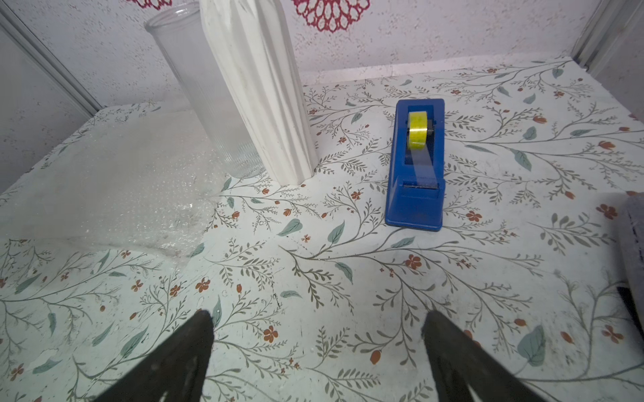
What's the depth to the surface at (124, 384)? Report lengths in inches. Digits only. 2.3
Find the distance between the surface at (186, 381) and the camera. Report lengths in inches. Digits only. 3.2
Is the surface at (339, 345) more remote from the camera than the surface at (512, 53)? True or false? False
